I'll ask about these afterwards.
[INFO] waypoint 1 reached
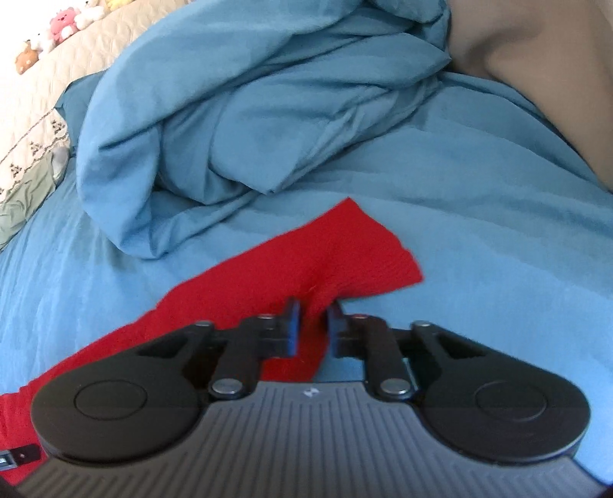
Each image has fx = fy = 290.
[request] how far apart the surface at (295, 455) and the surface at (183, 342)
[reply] 2.1 inches
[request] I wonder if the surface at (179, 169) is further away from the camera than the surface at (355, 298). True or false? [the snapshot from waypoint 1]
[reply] true
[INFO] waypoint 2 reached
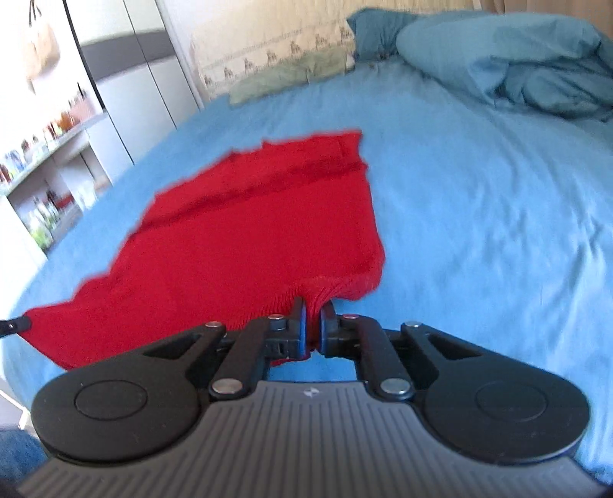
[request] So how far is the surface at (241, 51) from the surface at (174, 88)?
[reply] 21.5 inches
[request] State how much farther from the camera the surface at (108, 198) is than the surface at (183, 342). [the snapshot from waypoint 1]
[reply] 4.3 inches
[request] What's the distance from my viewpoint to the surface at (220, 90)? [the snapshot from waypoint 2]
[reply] 63.5 inches
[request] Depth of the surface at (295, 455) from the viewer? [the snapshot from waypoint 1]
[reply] 1.6 inches
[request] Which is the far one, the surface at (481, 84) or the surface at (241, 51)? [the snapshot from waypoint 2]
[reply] the surface at (241, 51)
